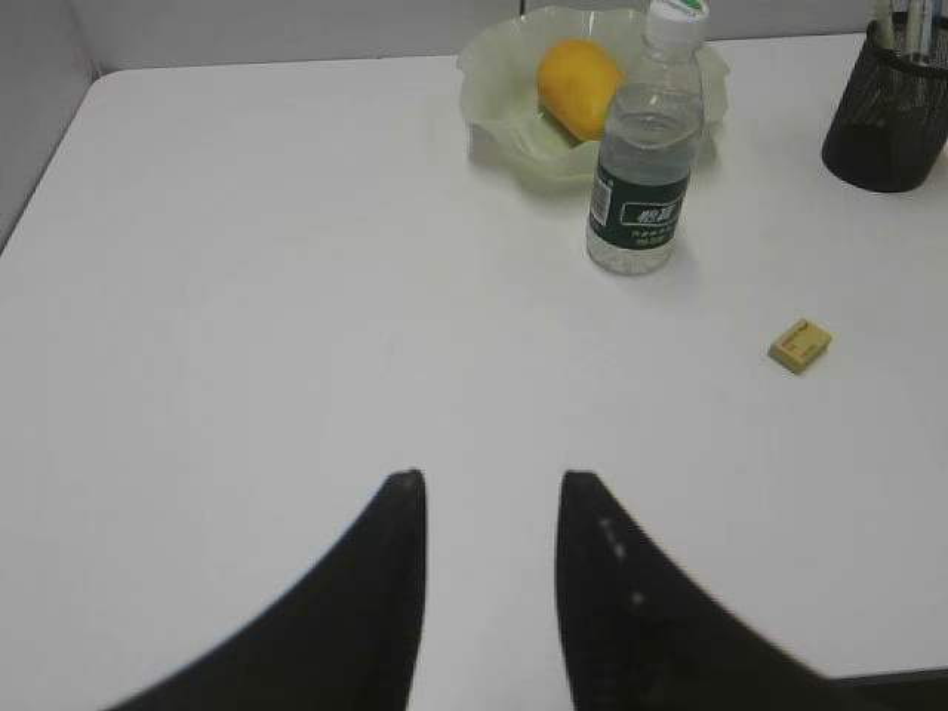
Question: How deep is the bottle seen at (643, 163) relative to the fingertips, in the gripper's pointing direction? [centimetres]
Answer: 33.5

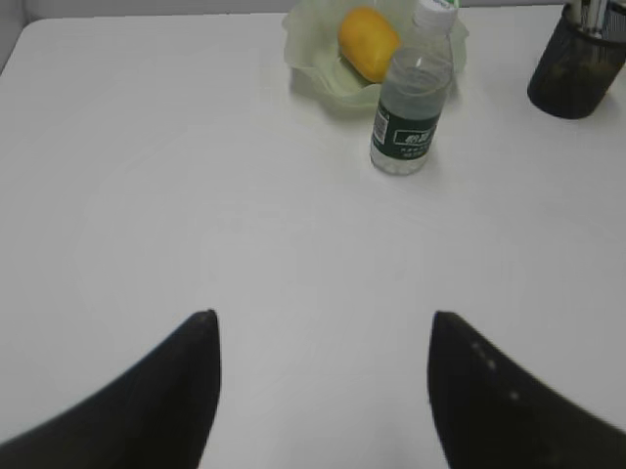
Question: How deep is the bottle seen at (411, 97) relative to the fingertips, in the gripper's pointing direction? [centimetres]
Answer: 31.3

